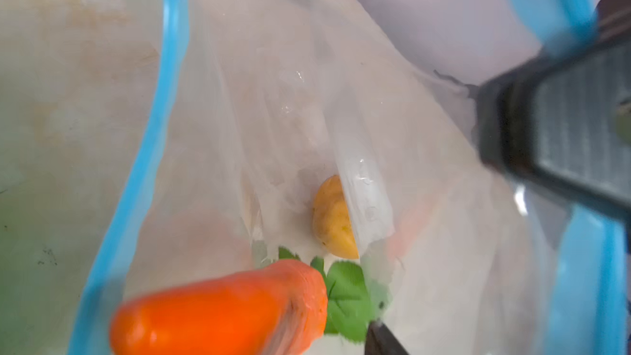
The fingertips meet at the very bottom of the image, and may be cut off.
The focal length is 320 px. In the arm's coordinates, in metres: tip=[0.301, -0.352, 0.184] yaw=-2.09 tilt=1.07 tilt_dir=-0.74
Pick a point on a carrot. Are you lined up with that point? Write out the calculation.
Carrot: pixel (189, 337)
Spot straight below the gripper: (266, 346)
Gap right in the image ≈ -0.029 m
Gap up in the image ≈ -0.002 m
Image right, in the arm's axes = (cos(yaw), sin(yaw)) = (cos(-2.09), sin(-2.09)) = (-0.496, -0.868)
Image up, in the arm's axes = (-sin(yaw), cos(yaw)) = (0.868, -0.496)
Move = gap right × image right + gap up × image up = -0.029 × (-0.496, -0.868) + (-0.002) × (0.868, -0.496) = (0.013, 0.026) m
Goal = tip + move = (0.301, -0.352) + (0.013, 0.026) = (0.314, -0.326) m
Distance to move = √(0.013² + 0.026²) = 0.029 m
Lined up (within 0.02 m)? 0.029 ≥ 0.02, so no
